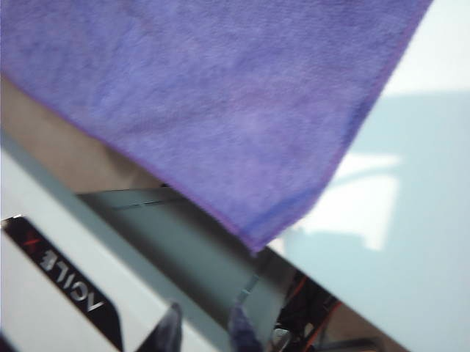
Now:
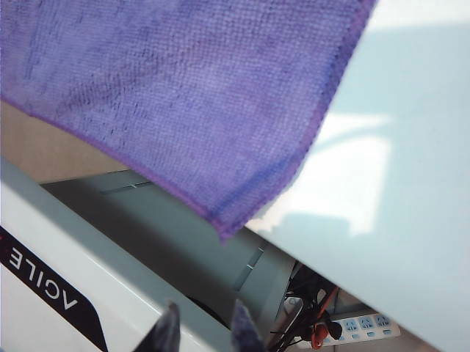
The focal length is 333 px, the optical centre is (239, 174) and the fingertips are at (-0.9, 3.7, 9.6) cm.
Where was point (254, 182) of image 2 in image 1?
[279, 208]
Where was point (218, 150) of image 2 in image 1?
[251, 179]
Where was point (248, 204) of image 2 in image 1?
[274, 225]
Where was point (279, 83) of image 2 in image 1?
[308, 131]
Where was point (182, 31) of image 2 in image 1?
[236, 84]
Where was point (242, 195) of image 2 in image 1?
[268, 218]
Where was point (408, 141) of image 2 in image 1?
[412, 181]
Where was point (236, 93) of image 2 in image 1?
[272, 135]
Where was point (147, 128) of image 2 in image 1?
[193, 156]
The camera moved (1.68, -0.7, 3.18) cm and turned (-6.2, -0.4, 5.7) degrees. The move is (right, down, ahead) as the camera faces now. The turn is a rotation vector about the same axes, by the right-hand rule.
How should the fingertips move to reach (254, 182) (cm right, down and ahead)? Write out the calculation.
In image 1: (279, 208)
Lens distortion: small
With the camera's turn undone = (279, 208) rotated by (6.2, 0.4, -5.7) degrees = (283, 168)
Disparity in x = 283 - 254 = 29 px
Pixels from centre = 283 - 239 = 44 px
Depth = (focal length * move right - pixels from centre * move ahead) / disparity = (333 * 1.68 - 44 * 3.18) / 29 = (559.44 - 139.92) / 29 = 419.52 / 29 = 14.5 cm
Right of the camera = (x - centre x) * depth / focal length = (254 - 239) * 14.5 / 333 = 0.7 cm
Down from the camera = (y - centre y) * depth / focal length = (182 - 174) * 14.5 / 333 = 0.3 cm
From the fingertips = (right, down, depth) - fingertips = (0.7, 0.3, 14.5) - (-0.9, 3.7, 9.6) = (1.6, -3.4, 4.9) cm
If I closed now, would that point be between the fingertips? no
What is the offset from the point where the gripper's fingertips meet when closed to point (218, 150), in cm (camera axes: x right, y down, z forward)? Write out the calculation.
In image 1: (251, 179)
Lens distortion: small
With the camera's turn undone = (251, 179) rotated by (6.2, 0.4, -5.7) degrees = (252, 142)
Disparity in x = 252 - 218 = 34 px
Pixels from centre = 252 - 239 = 13 px
Depth = (focal length * move right - pixels from centre * move ahead) / disparity = (333 * 1.68 - 13 * 3.18) / 34 = (559.44 - 41.34) / 34 = 518.1 / 34 = 15.2 cm
Right of the camera = (x - centre x) * depth / focal length = (218 - 239) * 15.2 / 333 = -1.0 cm
Down from the camera = (y - centre y) * depth / focal length = (150 - 174) * 15.2 / 333 = -1.1 cm
From the fingertips = (right, down, depth) - fingertips = (-1.0, -1.1, 15.2) - (-0.9, 3.7, 9.6) = (-0.1, -4.8, 5.6) cm
If I closed now, would that point be between the fingertips? no
